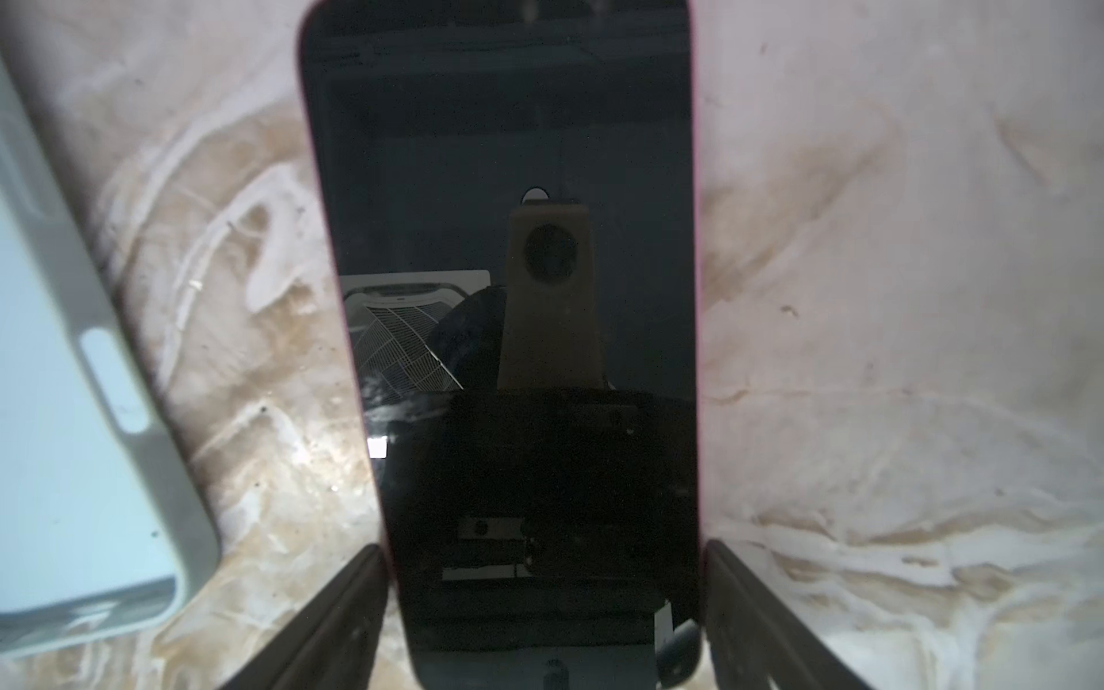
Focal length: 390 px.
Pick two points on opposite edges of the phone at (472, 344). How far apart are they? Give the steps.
True size ≈ 7.8 cm
Edges: (350, 347), (695, 341)
Size in the image = sqrt((695 - 350)^2 + (347 - 341)^2) = 345 px
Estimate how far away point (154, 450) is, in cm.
8.7
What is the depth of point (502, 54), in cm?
7.7
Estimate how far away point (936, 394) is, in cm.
8.9
